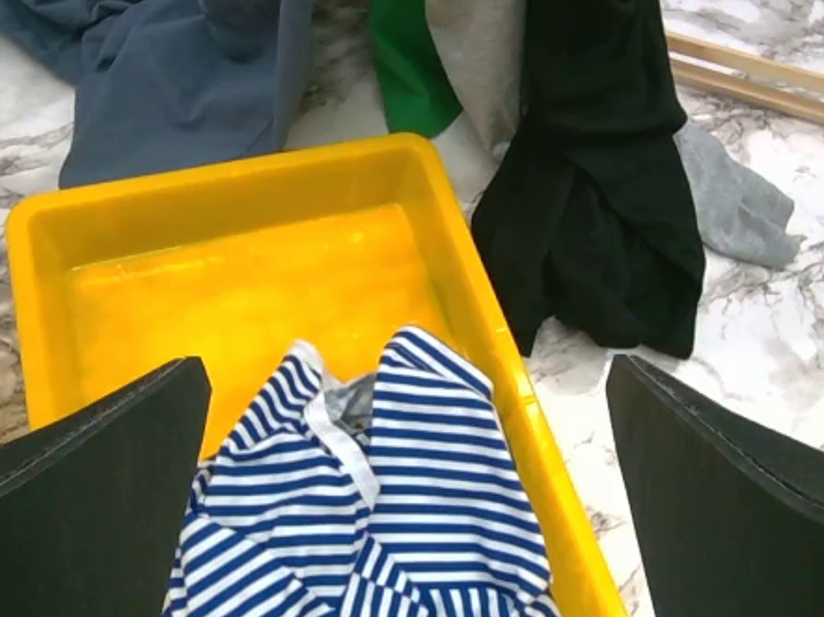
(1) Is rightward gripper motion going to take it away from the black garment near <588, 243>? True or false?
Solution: false
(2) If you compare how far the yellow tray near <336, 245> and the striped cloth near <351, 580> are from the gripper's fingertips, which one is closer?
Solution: the striped cloth
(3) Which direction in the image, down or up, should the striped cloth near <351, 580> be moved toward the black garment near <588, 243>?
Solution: up
